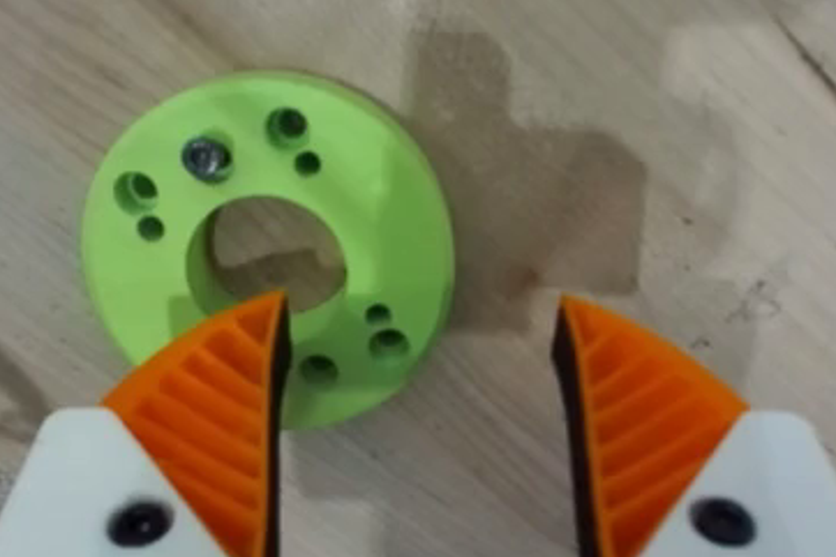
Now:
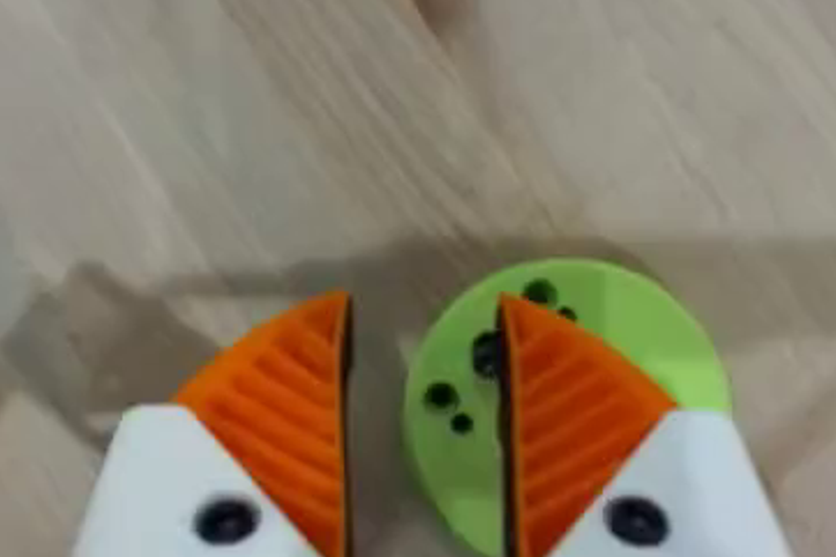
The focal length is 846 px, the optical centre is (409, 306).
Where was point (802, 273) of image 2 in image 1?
[518, 23]
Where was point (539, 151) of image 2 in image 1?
out of view
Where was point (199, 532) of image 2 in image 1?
on the gripper
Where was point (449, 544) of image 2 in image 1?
hidden
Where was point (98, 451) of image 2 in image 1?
out of view
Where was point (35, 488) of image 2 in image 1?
out of view
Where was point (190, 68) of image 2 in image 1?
out of view
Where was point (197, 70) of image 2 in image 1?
out of view
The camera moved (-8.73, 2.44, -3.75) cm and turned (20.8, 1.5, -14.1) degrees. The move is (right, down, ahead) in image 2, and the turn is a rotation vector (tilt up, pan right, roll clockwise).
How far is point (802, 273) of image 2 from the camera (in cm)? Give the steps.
Same point in image 1: (518, 23)
Lens distortion: small
Corrected for the turn = (518, 23) rotated by (-20.8, -1.5, 14.1) degrees = (517, 368)
Parallax in x = 517 - 802 = -285 px
Pixels from centre = 517 - 409 = 108 px
Depth = (focal length * move right - pixels from centre * move ahead) / parallax = (846 * (-8.73) - 108 * (-3.75)) / (-285) = (-7385.58 - (-405)) / (-285) = -6980.58 / (-285) = 24.5 cm
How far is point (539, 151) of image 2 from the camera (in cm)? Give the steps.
Same point in image 1: out of view, so can't triangulate
Depth by eye ≈ 24.7 cm
